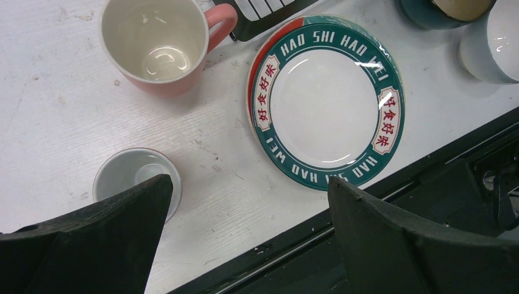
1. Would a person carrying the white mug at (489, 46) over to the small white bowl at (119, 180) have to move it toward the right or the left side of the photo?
left
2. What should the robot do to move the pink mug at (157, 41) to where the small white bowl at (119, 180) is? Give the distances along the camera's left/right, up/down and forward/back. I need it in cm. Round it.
2 cm to the left; 15 cm down; 3 cm back
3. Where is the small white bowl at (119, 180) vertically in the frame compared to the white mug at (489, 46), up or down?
down
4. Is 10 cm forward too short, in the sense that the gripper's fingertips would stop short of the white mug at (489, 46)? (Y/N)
Y
